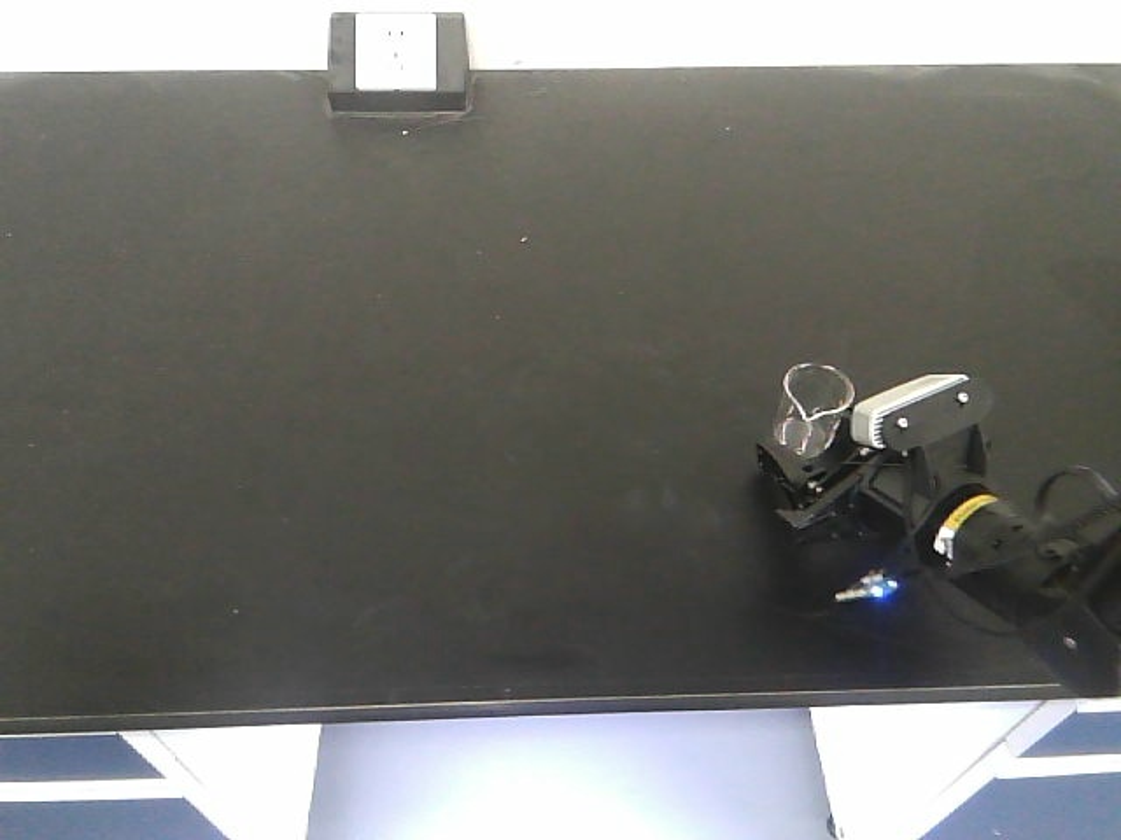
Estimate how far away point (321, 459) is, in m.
0.640
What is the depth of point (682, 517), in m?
0.610
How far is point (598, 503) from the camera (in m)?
0.620
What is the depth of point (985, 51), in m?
1.010
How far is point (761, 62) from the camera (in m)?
1.016
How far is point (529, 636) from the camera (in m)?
0.551
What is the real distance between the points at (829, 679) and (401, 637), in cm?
27.0
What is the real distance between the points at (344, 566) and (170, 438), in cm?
18.7
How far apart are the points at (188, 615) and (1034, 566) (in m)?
0.505
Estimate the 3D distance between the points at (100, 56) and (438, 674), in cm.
85.7
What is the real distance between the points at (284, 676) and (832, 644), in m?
0.344
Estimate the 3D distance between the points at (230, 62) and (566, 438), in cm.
66.8
